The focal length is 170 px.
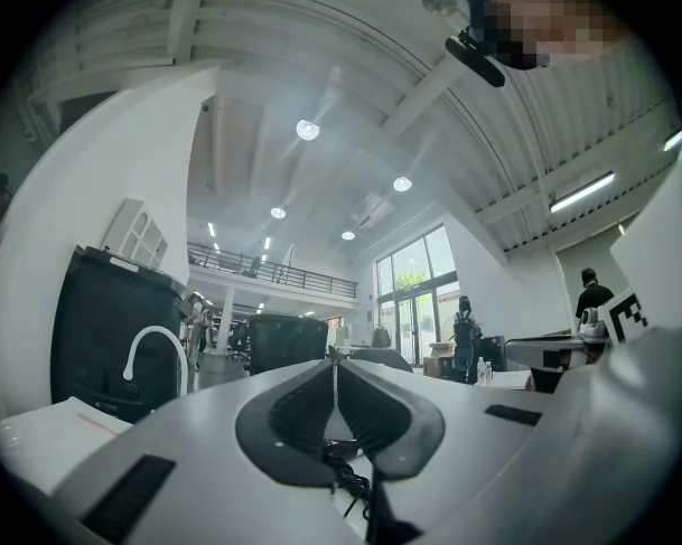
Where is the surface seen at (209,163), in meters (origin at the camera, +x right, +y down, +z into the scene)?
(-4.322, -3.631, 4.190)

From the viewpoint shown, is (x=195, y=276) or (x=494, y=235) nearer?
(x=494, y=235)

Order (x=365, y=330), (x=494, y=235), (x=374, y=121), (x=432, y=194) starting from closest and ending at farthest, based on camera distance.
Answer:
(x=374, y=121) < (x=432, y=194) < (x=494, y=235) < (x=365, y=330)

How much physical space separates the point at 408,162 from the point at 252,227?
6.386 m

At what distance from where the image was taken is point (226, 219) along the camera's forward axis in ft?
18.134

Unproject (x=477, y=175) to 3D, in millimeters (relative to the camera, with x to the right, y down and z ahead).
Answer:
(1630, -1178, 1532)

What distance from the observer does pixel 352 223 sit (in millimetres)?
6987

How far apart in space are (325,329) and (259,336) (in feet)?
1.324

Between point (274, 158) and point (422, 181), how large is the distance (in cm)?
501.8

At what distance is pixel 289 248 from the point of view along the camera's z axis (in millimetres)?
7020

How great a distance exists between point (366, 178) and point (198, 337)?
6229mm

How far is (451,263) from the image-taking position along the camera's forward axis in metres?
4.449

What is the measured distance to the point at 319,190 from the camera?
562.7 cm

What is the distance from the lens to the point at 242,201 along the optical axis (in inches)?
225.05

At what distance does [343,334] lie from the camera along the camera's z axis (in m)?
7.621

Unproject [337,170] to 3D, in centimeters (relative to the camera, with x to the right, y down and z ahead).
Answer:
(-10.6, -325.6, 492.0)

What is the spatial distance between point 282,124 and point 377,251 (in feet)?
19.091

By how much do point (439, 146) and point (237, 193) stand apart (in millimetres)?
6688

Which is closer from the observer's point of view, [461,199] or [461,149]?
[461,149]

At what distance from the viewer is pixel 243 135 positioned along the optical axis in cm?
378.2

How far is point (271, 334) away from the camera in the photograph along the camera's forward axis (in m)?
0.919

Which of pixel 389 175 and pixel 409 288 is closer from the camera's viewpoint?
pixel 389 175

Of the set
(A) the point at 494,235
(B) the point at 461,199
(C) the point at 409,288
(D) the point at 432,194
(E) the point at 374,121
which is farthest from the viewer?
(C) the point at 409,288
